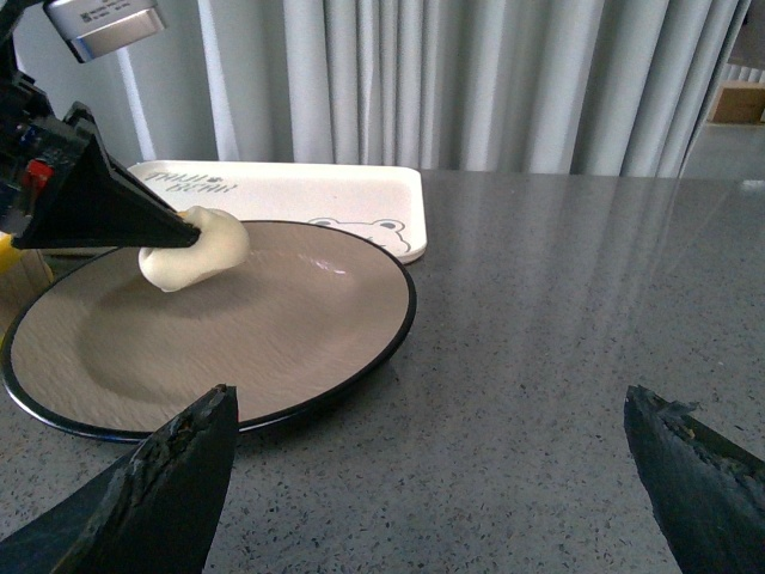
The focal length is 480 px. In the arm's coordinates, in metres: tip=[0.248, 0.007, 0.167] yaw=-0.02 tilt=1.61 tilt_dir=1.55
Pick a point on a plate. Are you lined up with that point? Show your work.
Plate: pixel (276, 347)
Where the gripper would land if it went straight down: below the picture
Error right in the picture ≈ -0.075 m
Error up in the picture ≈ 0.164 m
Picture right, in the arm's axes = (cos(yaw), sin(yaw)) = (cos(-0.02), sin(-0.02)) = (1.000, -0.020)
Picture up, in the arm's axes = (-sin(yaw), cos(yaw)) = (0.020, 1.000)
Move = error right × picture right + error up × picture up = -0.075 × (1.000, -0.020) + 0.164 × (0.020, 1.000) = (-0.072, 0.166) m
Target = tip + move = (0.248, 0.007) + (-0.072, 0.166) = (0.176, 0.173) m
Distance to move = √((-0.072)² + 0.166²) = 0.181 m
Lined up (within 0.02 m)? 0.181 ≥ 0.02, so no
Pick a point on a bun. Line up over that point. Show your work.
Bun: pixel (196, 250)
Where the gripper would land if it went straight down: below the picture
Error right in the picture ≈ -0.122 m
Error up in the picture ≈ 0.186 m
Picture right, in the arm's axes = (cos(yaw), sin(yaw)) = (cos(-0.02), sin(-0.02)) = (1.000, -0.020)
Picture up, in the arm's axes = (-sin(yaw), cos(yaw)) = (0.020, 1.000)
Move = error right × picture right + error up × picture up = -0.122 × (1.000, -0.020) + 0.186 × (0.020, 1.000) = (-0.118, 0.188) m
Target = tip + move = (0.248, 0.007) + (-0.118, 0.188) = (0.130, 0.195) m
Distance to move = √((-0.118)² + 0.188²) = 0.222 m
Already lined up (within 0.02 m)? 0.222 ≥ 0.02, so no
